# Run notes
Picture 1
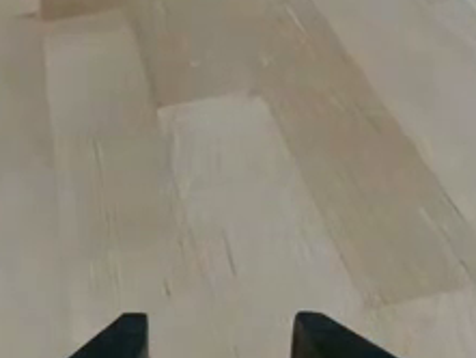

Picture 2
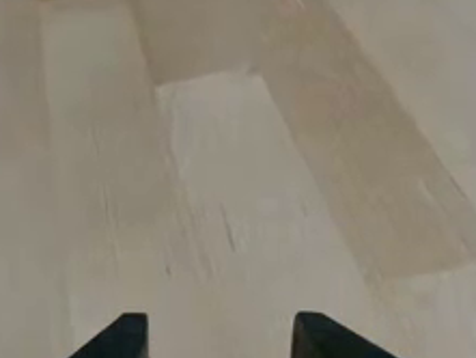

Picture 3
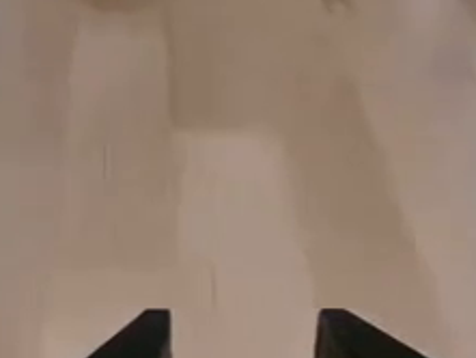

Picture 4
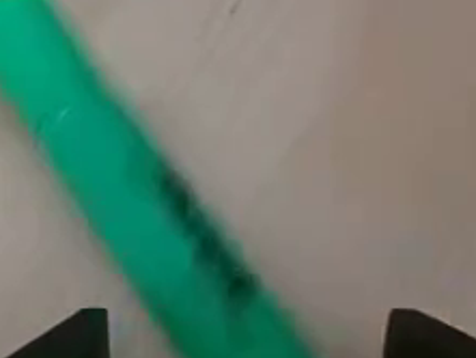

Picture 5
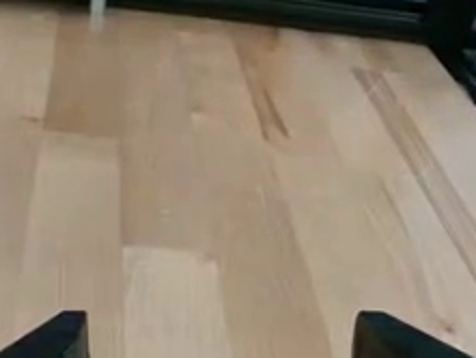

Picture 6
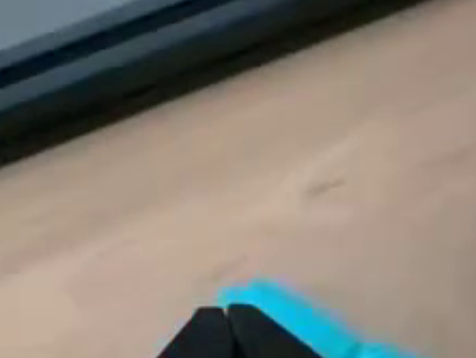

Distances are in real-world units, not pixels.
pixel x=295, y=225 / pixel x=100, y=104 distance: 2.3 in
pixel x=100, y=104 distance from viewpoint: 7.0 in
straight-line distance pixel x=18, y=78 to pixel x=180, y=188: 2.0 in
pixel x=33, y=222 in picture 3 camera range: 9.9 in
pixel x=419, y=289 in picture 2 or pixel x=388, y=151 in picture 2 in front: pixel x=419, y=289 in picture 2
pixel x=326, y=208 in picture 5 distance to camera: 16.0 in
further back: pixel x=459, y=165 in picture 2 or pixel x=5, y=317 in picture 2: pixel x=459, y=165 in picture 2
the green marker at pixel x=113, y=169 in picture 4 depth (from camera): 4.4 in
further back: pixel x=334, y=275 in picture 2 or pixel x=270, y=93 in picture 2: pixel x=270, y=93 in picture 2
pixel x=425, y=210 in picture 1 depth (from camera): 10.1 in
